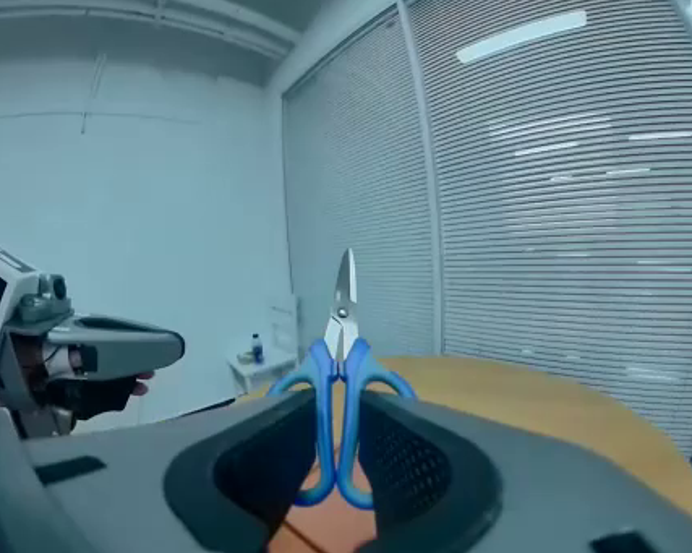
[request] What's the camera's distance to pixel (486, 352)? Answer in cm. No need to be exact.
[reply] 84cm
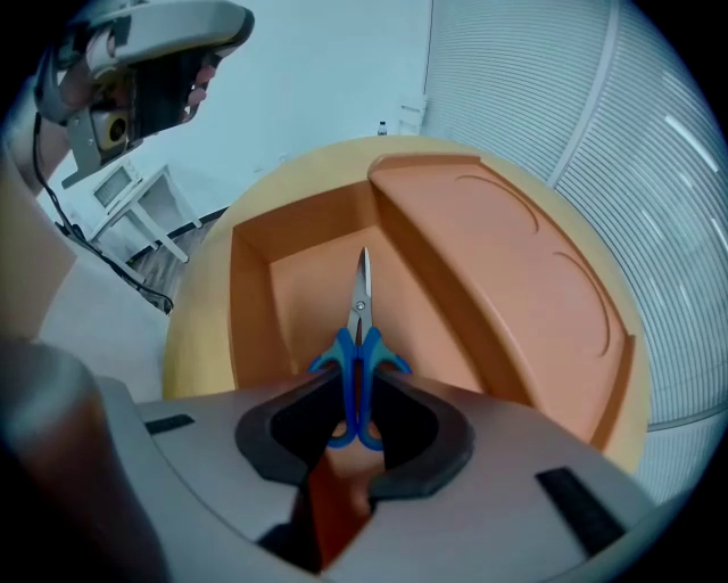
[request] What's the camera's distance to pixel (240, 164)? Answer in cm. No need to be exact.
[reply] 115cm
